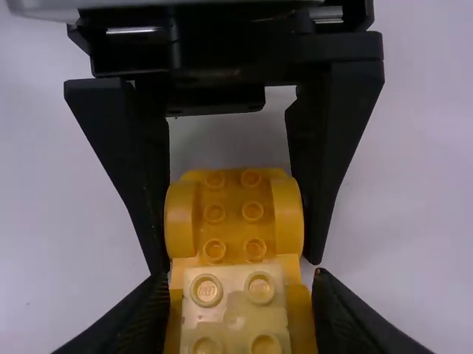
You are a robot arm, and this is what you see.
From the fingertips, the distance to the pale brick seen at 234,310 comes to 8 mm.
